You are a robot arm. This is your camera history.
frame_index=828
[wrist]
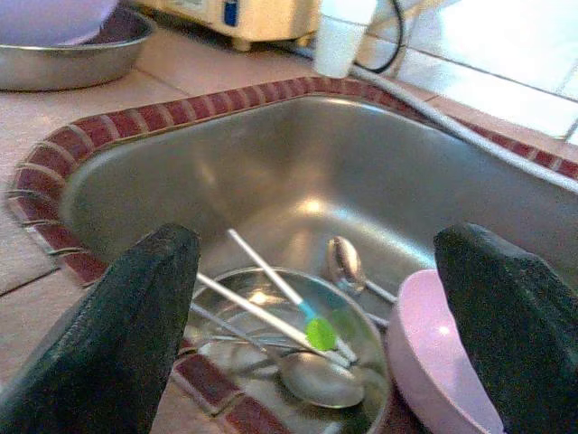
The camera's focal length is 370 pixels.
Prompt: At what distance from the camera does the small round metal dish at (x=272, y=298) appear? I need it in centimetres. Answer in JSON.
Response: {"answer_cm": 30.0}

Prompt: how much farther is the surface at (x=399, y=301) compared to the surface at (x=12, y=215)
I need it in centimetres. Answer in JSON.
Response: {"answer_cm": 12.7}

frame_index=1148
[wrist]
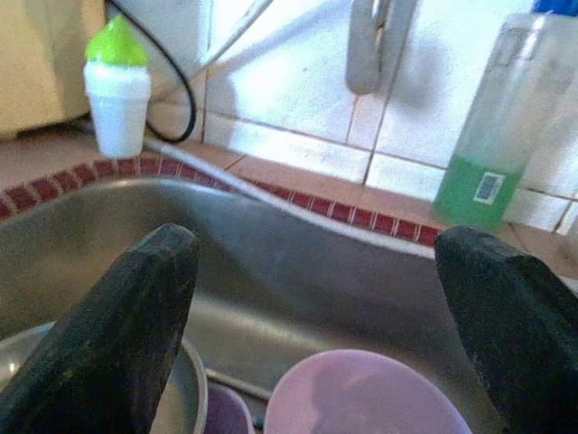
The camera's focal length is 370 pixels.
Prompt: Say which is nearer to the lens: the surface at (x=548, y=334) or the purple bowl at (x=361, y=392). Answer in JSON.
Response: {"answer": "surface at (x=548, y=334)"}

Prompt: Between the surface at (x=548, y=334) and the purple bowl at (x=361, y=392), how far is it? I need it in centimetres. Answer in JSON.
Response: {"answer_cm": 25.3}

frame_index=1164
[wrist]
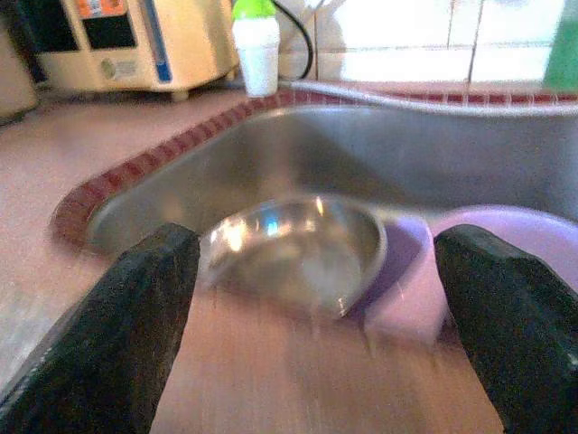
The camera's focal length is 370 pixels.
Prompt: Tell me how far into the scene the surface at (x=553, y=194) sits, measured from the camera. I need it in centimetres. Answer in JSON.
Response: {"answer_cm": 35.9}

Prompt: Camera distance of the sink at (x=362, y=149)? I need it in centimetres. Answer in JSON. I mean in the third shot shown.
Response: {"answer_cm": 42.1}

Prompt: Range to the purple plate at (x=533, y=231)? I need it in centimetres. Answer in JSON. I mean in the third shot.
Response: {"answer_cm": 33.4}

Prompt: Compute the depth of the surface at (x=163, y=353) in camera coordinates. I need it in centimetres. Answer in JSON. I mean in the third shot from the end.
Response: {"answer_cm": 7.3}

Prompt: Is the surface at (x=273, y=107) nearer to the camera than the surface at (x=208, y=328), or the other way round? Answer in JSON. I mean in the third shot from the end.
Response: {"answer": "surface at (x=208, y=328)"}

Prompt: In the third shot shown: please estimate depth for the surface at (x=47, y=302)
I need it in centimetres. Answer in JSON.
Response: {"answer_cm": 14.2}

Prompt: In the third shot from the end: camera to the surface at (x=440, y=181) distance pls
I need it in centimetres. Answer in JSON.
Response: {"answer_cm": 35.3}

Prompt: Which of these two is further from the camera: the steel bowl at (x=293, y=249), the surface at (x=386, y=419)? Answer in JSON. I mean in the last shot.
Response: {"answer": "steel bowl at (x=293, y=249)"}

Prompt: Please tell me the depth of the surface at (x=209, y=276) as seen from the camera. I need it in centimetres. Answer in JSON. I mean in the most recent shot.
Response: {"answer_cm": 34.1}

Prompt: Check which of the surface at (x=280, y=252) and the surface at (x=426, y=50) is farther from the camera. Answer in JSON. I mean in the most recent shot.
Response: {"answer": "surface at (x=426, y=50)"}

